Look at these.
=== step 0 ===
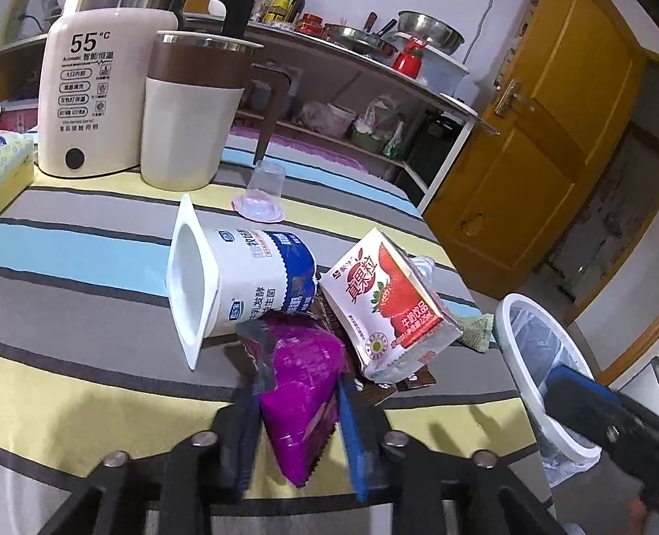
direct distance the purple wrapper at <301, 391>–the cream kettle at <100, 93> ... 26.6 cm
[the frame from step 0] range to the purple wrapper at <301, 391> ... 9.6 cm
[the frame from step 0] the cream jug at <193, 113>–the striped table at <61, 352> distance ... 18.4 cm
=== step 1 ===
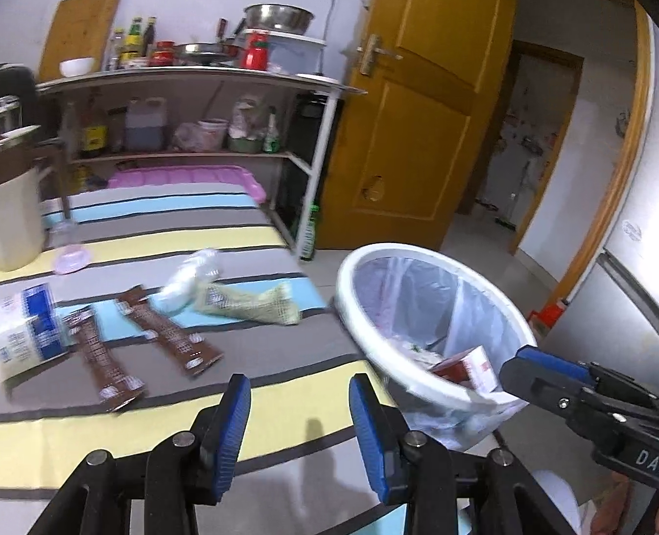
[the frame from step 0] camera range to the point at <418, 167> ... 116.4 cm
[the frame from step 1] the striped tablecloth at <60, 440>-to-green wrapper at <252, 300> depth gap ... 12.4 cm
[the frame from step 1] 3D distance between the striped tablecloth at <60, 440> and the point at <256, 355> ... 14.3 cm
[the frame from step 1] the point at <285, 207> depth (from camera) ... 136.6 cm
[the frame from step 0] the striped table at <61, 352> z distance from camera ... 9.5 cm
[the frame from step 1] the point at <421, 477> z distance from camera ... 5.8 cm
